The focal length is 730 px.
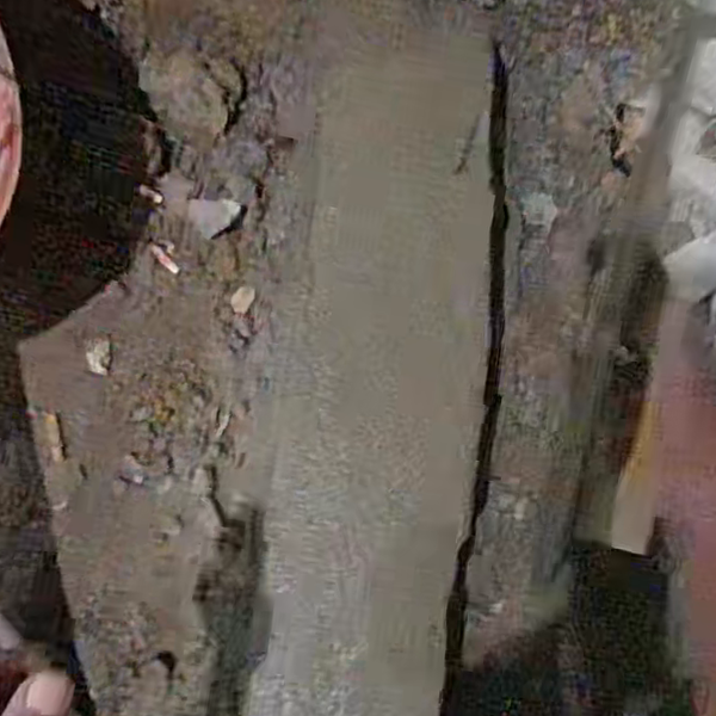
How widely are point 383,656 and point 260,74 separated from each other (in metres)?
0.50

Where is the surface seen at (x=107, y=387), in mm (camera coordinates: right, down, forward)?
(-210, 31, 653)

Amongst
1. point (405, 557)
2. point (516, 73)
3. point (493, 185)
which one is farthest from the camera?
point (516, 73)

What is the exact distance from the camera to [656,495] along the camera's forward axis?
0.61 m

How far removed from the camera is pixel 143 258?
26.53 inches

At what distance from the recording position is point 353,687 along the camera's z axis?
19.31 inches

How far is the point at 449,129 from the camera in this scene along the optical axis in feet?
1.91

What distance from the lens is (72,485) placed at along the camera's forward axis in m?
0.64

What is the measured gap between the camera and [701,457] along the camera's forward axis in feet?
2.01

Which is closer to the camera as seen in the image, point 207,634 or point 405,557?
point 405,557

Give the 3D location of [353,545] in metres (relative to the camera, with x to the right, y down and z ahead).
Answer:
(-0.002, 0.138, 0.515)

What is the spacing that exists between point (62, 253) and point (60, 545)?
249mm

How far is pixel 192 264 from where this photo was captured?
672 millimetres

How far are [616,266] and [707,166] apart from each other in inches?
4.87

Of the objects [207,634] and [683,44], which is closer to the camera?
[207,634]

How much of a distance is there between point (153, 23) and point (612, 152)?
40.7cm

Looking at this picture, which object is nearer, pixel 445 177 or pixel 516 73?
pixel 445 177

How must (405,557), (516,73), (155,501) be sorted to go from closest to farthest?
(405,557), (155,501), (516,73)

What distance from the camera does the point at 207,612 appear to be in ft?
2.01

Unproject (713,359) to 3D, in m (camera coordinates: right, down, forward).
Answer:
(0.322, 0.003, 0.630)

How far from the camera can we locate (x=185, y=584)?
61.8cm

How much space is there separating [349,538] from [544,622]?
21.3 cm

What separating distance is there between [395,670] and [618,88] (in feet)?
1.86
